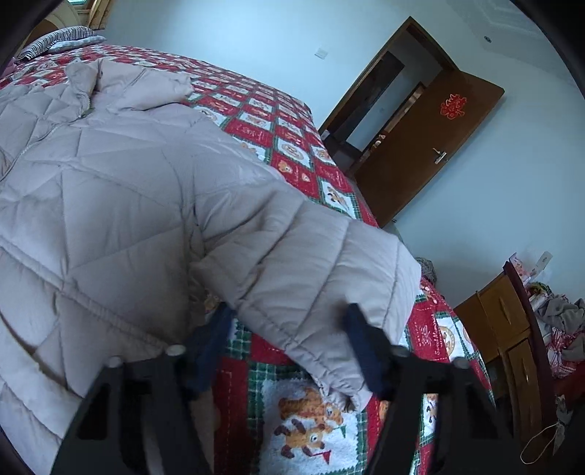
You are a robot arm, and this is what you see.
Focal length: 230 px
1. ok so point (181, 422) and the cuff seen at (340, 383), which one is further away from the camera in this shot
the cuff seen at (340, 383)
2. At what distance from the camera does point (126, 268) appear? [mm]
95 mm
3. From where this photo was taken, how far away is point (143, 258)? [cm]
10.5 cm
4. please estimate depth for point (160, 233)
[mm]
120 mm
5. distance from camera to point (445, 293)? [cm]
135.9 cm
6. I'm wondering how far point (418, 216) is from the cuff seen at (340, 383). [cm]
210.2 cm
